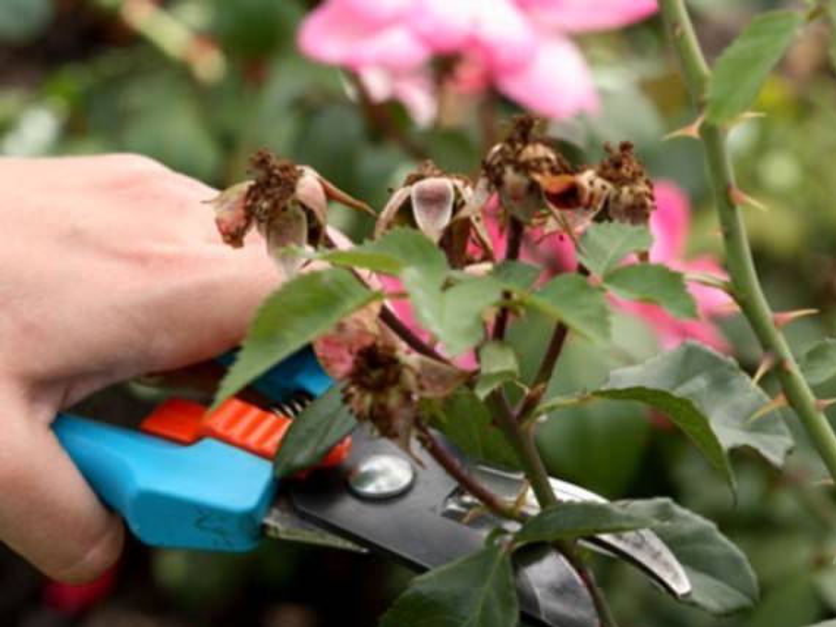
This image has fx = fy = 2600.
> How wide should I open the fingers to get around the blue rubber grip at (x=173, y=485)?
2.7 centimeters
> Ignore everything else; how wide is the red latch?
1.1 centimeters
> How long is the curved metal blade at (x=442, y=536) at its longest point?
7.4 centimeters
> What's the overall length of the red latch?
4.9 centimeters
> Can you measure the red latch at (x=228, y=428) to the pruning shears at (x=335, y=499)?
3.7 centimeters
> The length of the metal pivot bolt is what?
1.6 centimeters
